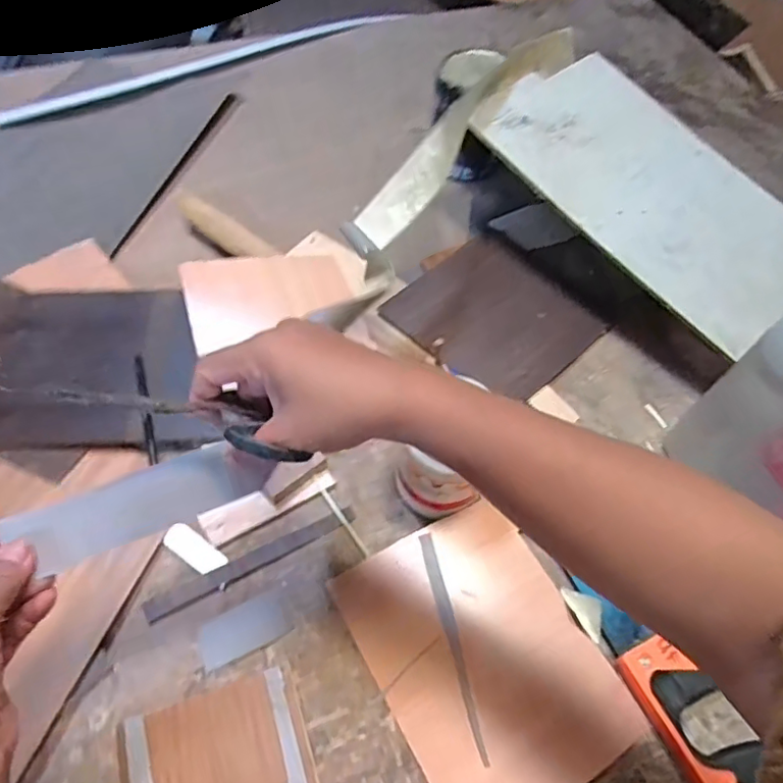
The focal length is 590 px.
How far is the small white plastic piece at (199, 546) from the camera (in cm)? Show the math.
Endpoints: (169, 529), (218, 568)
True size ≈ 5.5 cm
Apparent size = √((218 − 169)² + (568 − 529)²) = 63 px
Distance from the camera = focal length × true size ÷ apparent size = 590 × 5.5 ÷ 63 = 51.5 cm
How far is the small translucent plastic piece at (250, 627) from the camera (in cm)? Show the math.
Endpoints: (198, 652), (285, 609)
True size ≈ 8.0 cm
Apparent size = √((285 − 198)² + (652 − 609)²) = 97 px
Distance from the camera = focal length × true size ÷ apparent size = 590 × 8.0 ÷ 97 = 48.7 cm
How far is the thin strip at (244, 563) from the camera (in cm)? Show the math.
Endpoints: (143, 614), (340, 520)
True size ≈ 19.1 cm
Apparent size = √((340 − 143)² + (614 − 520)²) = 218 px
Distance from the camera = focal length × true size ÷ apparent size = 590 × 19.1 ÷ 218 = 51.7 cm
